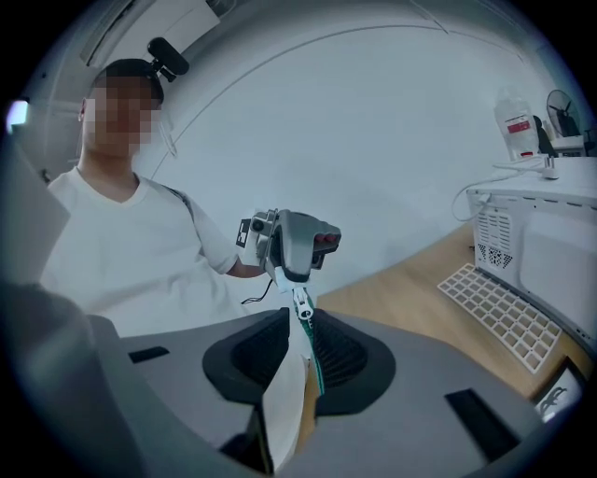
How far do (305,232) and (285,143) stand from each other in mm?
698

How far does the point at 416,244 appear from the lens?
63.9 centimetres

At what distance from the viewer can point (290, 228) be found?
0.147m

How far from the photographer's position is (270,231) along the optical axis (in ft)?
0.690

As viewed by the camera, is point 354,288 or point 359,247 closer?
point 354,288

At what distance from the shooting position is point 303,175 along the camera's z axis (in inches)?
26.32

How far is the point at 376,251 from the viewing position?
2.245 ft

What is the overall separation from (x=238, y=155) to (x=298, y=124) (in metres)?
0.369

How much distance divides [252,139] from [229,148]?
0.158m

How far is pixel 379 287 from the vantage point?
19.93 inches

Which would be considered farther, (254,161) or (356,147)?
(254,161)

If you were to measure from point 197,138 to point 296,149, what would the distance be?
71.5 centimetres

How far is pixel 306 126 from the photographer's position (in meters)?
0.608

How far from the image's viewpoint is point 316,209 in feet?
2.279

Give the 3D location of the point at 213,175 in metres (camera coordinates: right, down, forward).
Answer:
(-0.536, -0.384, 0.749)

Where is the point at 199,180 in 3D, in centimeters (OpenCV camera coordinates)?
(-66.1, -37.7, 77.2)

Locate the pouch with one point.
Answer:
[287,397]
